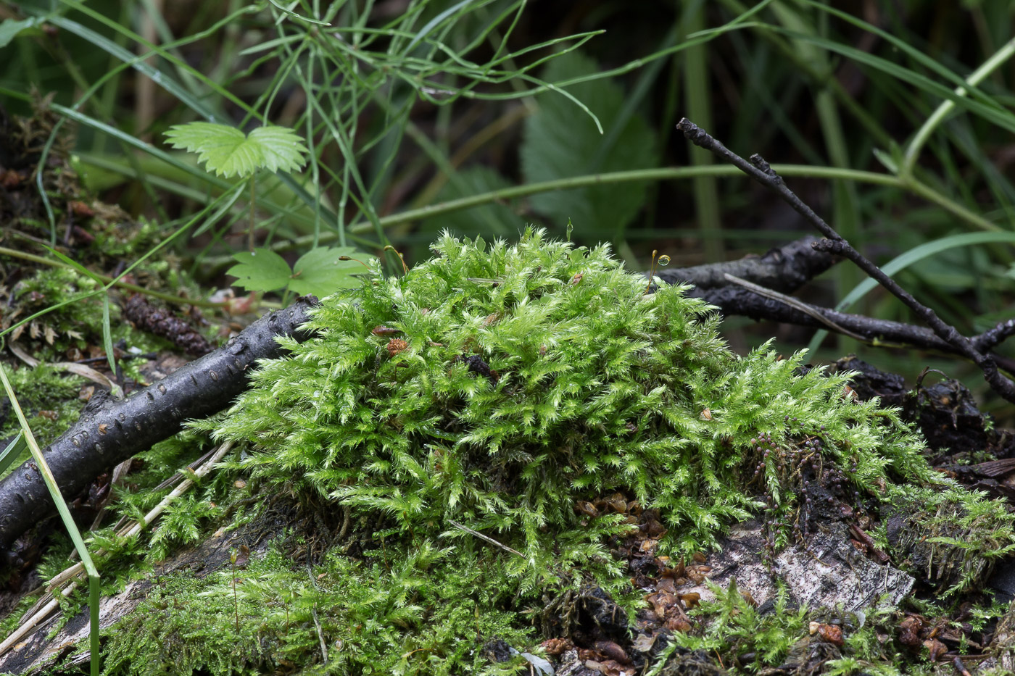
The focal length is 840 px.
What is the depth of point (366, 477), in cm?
20.1
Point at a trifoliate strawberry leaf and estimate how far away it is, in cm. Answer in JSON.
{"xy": [240, 147], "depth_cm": 26.2}
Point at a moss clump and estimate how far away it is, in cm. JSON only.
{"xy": [545, 403], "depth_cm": 20.1}
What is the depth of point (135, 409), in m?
0.222
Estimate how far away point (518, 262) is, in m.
0.231
